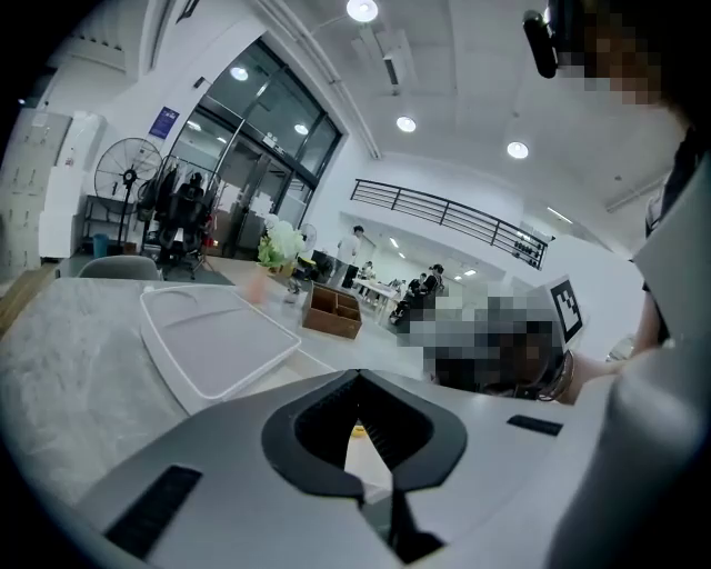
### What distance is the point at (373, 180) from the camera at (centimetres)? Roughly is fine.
509 cm

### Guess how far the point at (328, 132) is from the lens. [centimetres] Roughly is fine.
384 cm

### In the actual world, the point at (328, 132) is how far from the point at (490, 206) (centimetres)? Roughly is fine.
510 cm

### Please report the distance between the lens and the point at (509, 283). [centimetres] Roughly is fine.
340 cm

